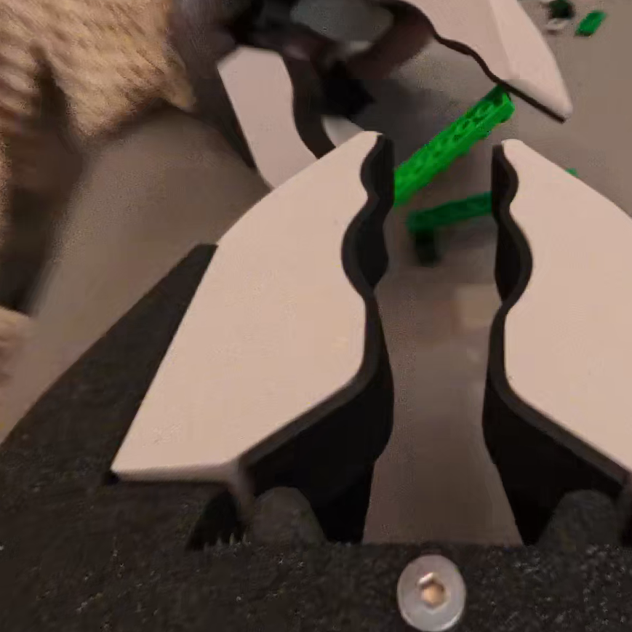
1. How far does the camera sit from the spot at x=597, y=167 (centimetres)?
around 20.5 centimetres
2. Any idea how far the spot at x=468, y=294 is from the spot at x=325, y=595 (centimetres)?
around 16.2 centimetres
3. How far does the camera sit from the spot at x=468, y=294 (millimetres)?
around 206 millimetres
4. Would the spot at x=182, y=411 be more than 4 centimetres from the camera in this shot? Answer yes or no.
yes
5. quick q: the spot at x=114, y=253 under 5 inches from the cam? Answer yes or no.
no
